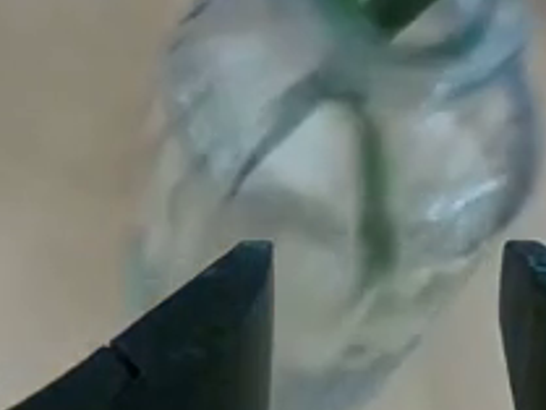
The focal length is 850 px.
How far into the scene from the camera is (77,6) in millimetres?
224

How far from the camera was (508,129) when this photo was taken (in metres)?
0.130

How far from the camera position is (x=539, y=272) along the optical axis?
0.309ft

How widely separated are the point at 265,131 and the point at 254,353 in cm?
4.0

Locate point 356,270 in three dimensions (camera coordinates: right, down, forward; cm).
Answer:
(1.3, 1.0, 13.0)

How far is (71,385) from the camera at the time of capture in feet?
0.229

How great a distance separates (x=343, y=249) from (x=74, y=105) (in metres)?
0.103

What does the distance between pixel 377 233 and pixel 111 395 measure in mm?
67

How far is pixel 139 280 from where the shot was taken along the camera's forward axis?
0.607ft

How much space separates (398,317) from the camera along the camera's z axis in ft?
0.464

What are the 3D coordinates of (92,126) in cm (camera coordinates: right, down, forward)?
(-4.3, -1.9, 20.4)

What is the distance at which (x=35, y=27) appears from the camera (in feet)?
0.713

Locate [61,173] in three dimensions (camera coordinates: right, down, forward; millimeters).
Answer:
(-49, -8, 196)

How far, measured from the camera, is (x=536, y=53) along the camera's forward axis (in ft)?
0.819

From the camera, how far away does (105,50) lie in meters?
0.218
